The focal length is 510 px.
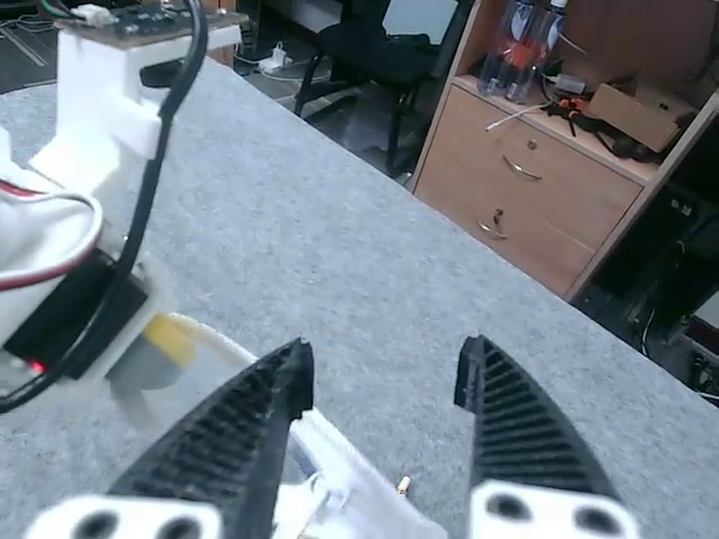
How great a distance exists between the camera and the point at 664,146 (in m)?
1.152

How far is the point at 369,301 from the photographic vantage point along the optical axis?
45.4cm

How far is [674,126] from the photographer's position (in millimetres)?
1117

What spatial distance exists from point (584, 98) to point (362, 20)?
3.308 ft

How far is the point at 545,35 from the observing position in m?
1.167

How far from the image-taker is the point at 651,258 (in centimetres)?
151.5

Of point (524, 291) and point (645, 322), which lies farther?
point (645, 322)

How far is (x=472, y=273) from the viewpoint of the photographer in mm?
507

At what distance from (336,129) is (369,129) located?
13.9 cm

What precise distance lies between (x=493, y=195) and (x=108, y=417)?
117.3 cm

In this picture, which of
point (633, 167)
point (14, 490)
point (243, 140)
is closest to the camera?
point (14, 490)

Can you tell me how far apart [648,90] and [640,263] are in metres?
0.552

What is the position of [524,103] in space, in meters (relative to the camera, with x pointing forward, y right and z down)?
(1.247, 0.383, -0.409)

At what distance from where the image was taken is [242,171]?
540mm

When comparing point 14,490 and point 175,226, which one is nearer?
point 14,490

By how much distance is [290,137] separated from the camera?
0.604 metres

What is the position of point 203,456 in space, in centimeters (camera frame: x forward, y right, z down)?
(8.9, -2.9, 3.3)

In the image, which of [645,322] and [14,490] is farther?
[645,322]

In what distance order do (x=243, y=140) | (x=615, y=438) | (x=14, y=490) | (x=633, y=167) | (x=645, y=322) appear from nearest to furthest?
(x=14, y=490), (x=615, y=438), (x=243, y=140), (x=633, y=167), (x=645, y=322)

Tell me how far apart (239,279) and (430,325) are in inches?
6.80

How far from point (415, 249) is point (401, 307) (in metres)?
0.079

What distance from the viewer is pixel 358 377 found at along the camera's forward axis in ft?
1.310

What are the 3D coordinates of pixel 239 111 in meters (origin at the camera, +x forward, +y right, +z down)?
(0.618, -0.156, -0.193)
